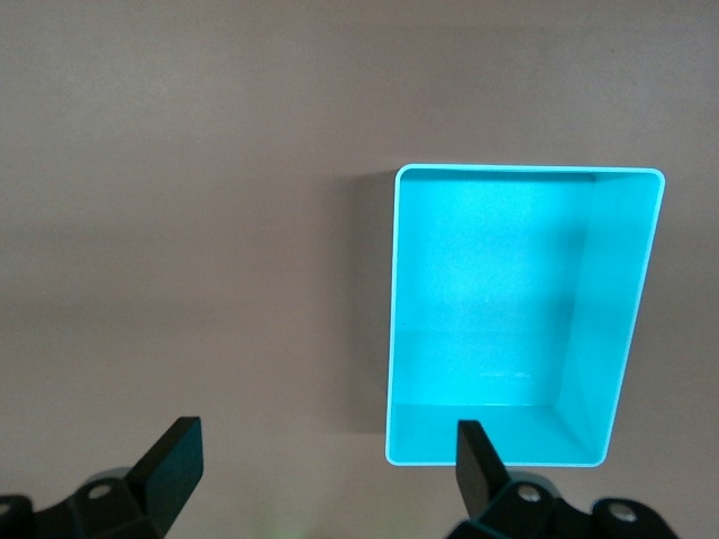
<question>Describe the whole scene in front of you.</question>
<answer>An empty, bright turquoise-blue rectangular bin sits on a plain greyish-brown surface, casting a soft shadow to its left. Two black gripper fingers reach in from the bottom of the view, with the right one overlapping the bin's lower edge. Nothing else is visible on the surface.</answer>
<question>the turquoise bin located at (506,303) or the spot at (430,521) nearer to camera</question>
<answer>turquoise bin located at (506,303)</answer>
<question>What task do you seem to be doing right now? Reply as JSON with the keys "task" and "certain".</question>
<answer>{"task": "unclear; the open gripper is positioned by an empty container, possibly to grasp or move it", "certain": false}</answer>
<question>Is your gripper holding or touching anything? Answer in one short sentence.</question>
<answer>The gripper doesn't appear to be holding anything, though one finger overlaps the blue bin's edge in view, so contact can't be ruled out.</answer>
